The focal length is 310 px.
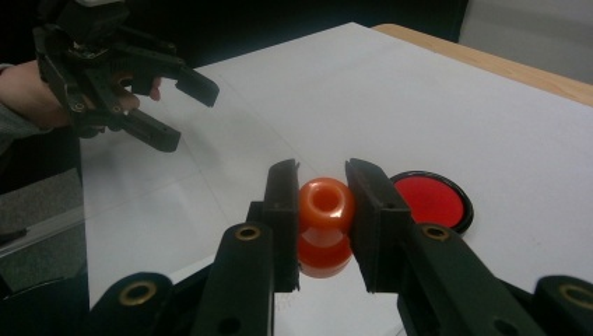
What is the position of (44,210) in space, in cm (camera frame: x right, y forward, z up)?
(-103.2, 123.6, -17.7)

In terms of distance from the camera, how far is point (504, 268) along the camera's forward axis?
20.3 cm

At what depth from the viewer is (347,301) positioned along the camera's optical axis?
0.196 m

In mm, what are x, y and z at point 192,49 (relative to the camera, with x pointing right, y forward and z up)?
(-216, 632, 246)

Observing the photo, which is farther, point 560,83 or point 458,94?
point 560,83

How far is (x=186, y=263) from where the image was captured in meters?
0.227

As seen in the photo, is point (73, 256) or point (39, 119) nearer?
point (39, 119)

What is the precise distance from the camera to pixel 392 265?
75mm

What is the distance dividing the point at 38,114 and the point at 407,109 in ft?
1.194

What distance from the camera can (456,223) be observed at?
0.218 m

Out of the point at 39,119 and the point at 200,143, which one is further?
the point at 200,143

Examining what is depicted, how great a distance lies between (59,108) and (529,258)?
38.4cm

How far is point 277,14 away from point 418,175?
604mm

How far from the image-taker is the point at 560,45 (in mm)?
1277

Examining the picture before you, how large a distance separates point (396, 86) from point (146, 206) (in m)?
0.325

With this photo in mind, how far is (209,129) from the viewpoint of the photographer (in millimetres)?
357

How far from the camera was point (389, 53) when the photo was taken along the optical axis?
1.543ft
